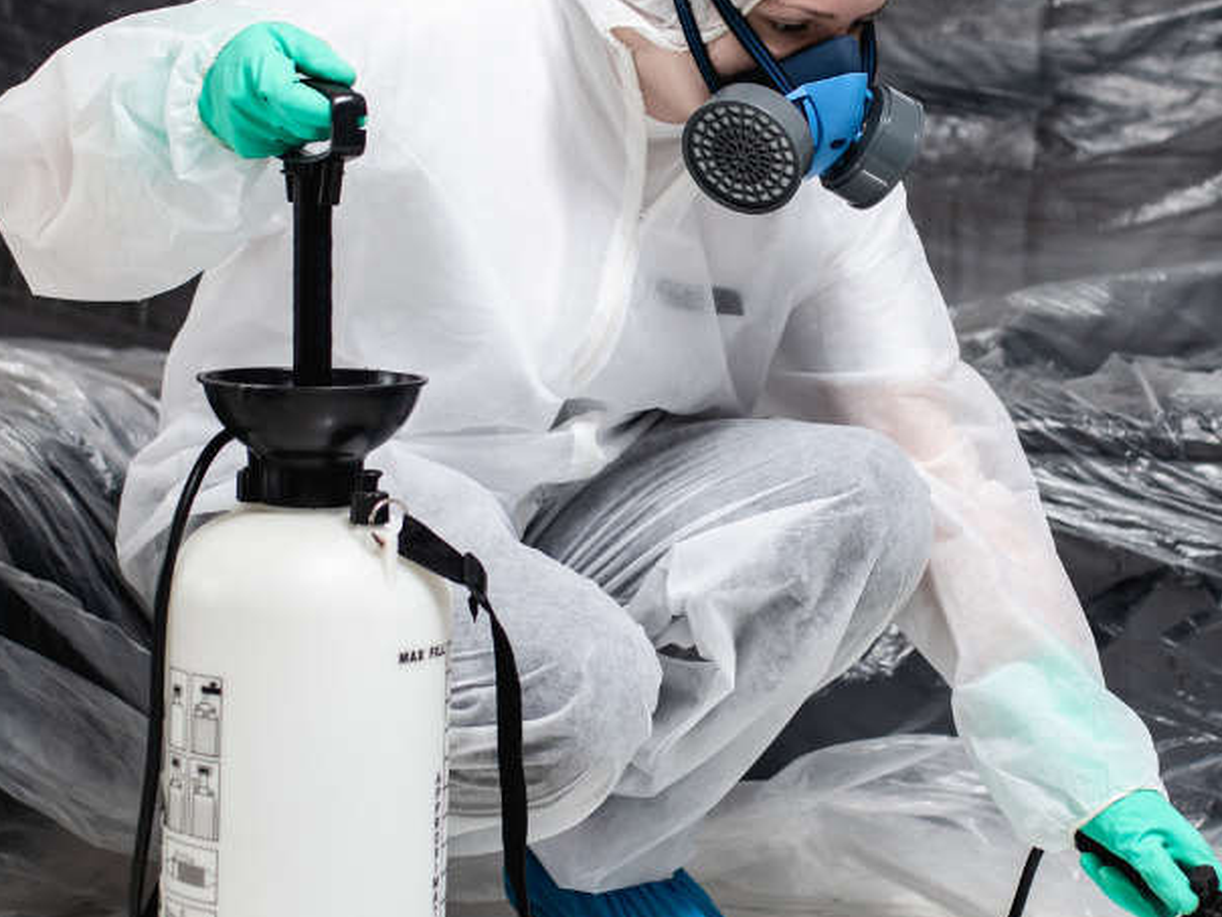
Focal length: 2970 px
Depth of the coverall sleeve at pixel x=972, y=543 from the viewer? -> 2.07 meters
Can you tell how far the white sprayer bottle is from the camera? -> 1.70 meters
